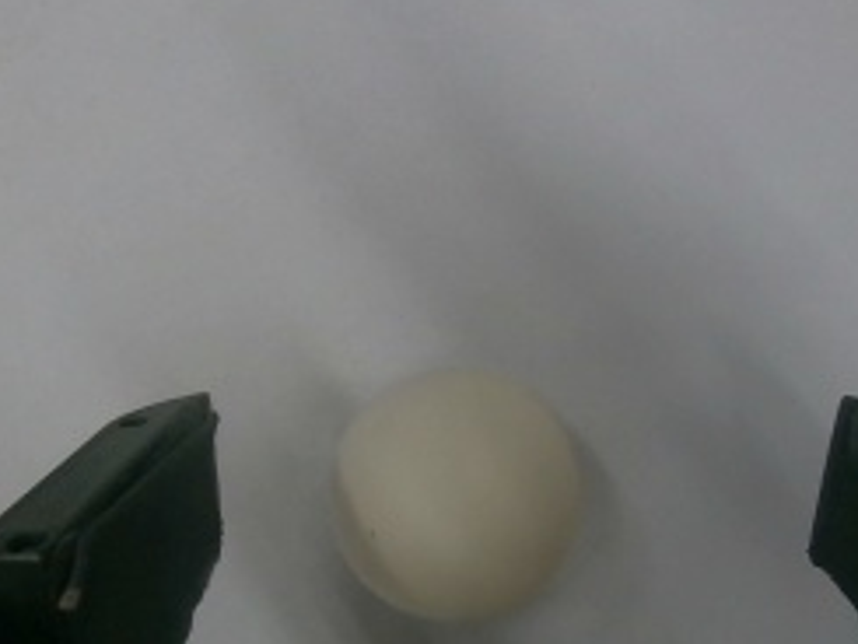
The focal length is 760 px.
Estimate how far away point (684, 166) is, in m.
0.160
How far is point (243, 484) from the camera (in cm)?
14.1
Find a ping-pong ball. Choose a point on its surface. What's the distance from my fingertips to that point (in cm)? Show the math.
Where the fingertips would meet: at (500, 442), depth ≈ 11.2 cm
Ping-pong ball: at (460, 474), depth ≈ 10.7 cm
Ahead = object depth - fingertip depth = 10.7 - 11.2 = -0.5 cm
Right of the fingertips ≈ -0.6 cm
Down from the fingertips ≈ 0.4 cm
Total distance = sqrt(ahead^2 + right^2 + down^2) = sqrt((-0.5)^2 + (-0.6)^2 + 0.4^2) = 0.9 cm
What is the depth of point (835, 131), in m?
0.163
